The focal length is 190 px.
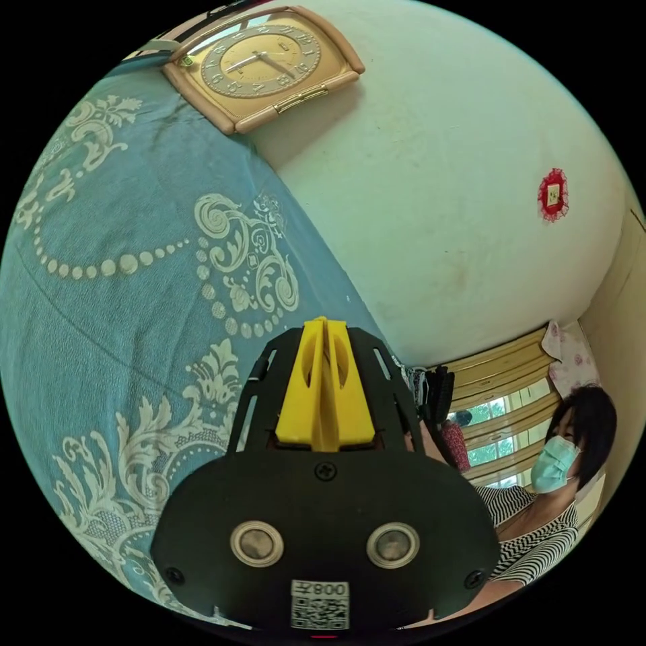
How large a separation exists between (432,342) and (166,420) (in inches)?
65.52

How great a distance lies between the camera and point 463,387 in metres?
1.60

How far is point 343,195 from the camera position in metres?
0.58

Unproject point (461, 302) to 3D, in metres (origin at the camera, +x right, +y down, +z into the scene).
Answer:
(0.854, -0.173, 1.012)

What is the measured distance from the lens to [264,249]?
288 mm

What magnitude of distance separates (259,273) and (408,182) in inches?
25.13

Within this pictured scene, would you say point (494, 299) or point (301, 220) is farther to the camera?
point (494, 299)

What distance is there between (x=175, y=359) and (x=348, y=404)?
0.527ft

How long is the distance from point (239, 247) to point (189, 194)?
10.5 cm

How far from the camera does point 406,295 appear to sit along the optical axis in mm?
1009

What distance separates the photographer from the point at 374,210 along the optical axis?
0.63 metres

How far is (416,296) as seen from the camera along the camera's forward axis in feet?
3.31

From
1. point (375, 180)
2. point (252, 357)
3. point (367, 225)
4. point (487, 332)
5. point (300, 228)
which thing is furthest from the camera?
point (487, 332)

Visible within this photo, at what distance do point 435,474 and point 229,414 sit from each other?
20.0 cm

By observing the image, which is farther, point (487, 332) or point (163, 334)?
point (487, 332)

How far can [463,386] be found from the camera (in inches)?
63.21

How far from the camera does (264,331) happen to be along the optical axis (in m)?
0.26

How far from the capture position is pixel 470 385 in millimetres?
1562

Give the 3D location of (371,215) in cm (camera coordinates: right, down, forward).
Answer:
(17.8, -44.4, 64.8)

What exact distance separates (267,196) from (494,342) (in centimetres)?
209.3

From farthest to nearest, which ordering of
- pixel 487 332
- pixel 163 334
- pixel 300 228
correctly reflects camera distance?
pixel 487 332
pixel 300 228
pixel 163 334

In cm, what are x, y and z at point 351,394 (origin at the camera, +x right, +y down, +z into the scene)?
(1.1, 2.7, 7.6)

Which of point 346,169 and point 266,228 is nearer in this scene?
point 266,228
